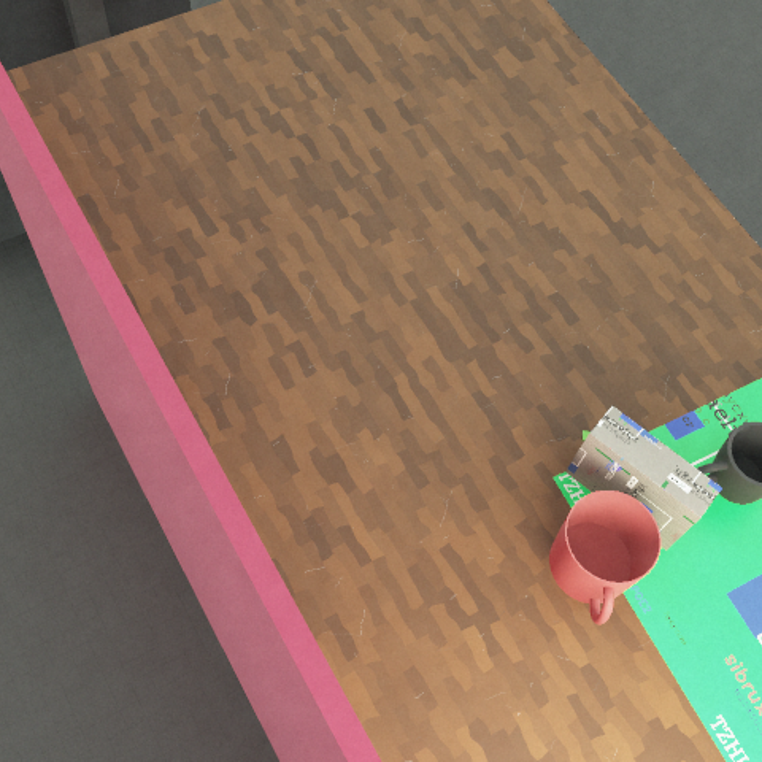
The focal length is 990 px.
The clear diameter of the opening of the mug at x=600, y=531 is 9.2 cm.
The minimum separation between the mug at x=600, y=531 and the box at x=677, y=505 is 1.9 cm.
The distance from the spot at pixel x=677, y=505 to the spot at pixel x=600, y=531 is 10.4 cm.
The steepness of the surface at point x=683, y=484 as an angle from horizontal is 0 deg.
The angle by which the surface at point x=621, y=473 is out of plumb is 0 deg.
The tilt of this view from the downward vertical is 28 deg.
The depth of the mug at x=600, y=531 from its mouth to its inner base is 8.3 cm.
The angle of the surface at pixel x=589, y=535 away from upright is 90 deg.
